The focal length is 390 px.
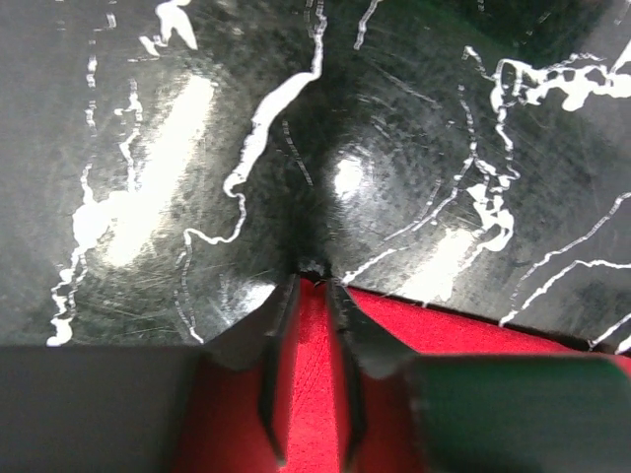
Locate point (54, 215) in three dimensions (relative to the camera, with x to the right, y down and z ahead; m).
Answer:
(-0.091, -0.009, 0.131)

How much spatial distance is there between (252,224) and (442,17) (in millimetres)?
91

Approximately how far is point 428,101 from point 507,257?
7.3 centimetres

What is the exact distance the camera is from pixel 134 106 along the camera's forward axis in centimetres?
12.0

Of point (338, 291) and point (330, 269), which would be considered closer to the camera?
point (338, 291)

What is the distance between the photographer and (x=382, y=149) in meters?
0.133

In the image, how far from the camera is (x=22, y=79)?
0.114 m

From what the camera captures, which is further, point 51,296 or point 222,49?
point 51,296

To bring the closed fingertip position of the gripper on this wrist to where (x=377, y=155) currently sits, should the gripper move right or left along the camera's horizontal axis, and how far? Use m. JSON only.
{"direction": "right", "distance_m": 0.023}

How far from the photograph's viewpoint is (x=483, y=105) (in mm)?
130

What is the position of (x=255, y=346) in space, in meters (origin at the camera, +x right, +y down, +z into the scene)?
(-0.013, 0.023, 0.082)

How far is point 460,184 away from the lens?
0.141 metres

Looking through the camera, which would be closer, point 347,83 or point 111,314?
point 347,83

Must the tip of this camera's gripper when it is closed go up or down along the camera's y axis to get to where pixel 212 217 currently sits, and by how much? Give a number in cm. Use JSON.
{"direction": "up", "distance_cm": 2.7}

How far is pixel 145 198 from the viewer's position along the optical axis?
0.132 metres

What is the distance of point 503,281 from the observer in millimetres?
161

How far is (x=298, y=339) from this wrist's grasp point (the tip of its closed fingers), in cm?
2.1

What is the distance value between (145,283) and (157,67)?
0.251 ft

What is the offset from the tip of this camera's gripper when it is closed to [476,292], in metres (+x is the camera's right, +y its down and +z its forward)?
(0.069, 0.003, 0.013)

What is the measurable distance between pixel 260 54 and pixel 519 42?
0.083 m

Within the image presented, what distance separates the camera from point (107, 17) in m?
0.110

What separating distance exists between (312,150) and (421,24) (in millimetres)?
52

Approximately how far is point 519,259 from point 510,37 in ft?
0.275

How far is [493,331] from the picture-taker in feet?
0.554

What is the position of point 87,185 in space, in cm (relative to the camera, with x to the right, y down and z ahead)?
(-7.7, -1.8, 12.8)
